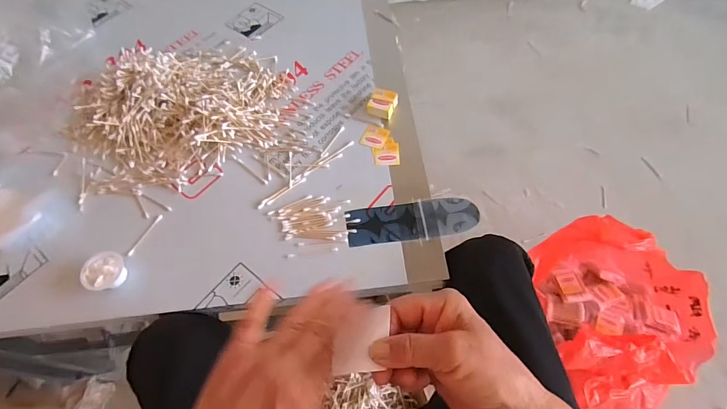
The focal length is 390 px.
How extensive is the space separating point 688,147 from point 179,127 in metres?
1.310

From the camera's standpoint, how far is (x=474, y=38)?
4.716ft

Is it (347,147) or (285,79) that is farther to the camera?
(285,79)

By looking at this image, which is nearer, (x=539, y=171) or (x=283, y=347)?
(x=283, y=347)

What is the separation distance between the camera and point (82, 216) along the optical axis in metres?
0.590

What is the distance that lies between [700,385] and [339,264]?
861mm

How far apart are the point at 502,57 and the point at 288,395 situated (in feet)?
4.635

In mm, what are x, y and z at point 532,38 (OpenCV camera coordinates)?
(616, -604, 1411)

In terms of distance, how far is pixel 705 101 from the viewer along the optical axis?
3.734 ft

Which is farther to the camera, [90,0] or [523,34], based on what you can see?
[523,34]

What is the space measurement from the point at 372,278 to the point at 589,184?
0.867 metres

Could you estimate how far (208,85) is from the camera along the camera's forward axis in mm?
690

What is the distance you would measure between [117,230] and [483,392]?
1.834ft

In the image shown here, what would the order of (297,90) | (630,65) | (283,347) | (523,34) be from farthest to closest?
(523,34)
(630,65)
(297,90)
(283,347)

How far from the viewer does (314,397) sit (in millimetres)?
267

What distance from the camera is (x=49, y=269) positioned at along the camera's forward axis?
55.2cm

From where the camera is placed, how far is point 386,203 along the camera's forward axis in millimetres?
587

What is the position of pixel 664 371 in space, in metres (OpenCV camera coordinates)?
(0.522, 0.289, 0.673)

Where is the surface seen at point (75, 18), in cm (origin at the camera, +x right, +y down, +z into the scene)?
(-60.9, -39.4, 82.1)

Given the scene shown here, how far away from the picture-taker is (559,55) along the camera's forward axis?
1.357 m

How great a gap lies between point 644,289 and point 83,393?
1269 mm

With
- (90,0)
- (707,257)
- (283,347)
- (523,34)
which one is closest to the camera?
(283,347)

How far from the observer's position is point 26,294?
1.792ft
